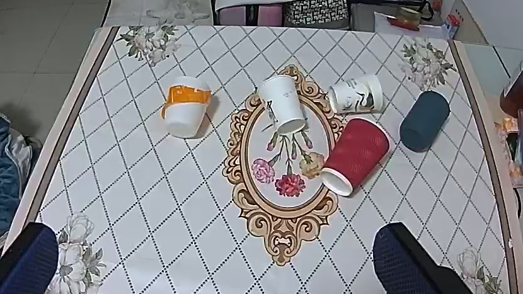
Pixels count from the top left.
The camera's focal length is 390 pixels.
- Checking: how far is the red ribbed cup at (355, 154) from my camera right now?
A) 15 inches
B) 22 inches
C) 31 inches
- B
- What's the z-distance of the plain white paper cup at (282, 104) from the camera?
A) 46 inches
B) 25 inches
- B
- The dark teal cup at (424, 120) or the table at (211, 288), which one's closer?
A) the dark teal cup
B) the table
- B
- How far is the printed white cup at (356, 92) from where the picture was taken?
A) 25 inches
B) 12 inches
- A
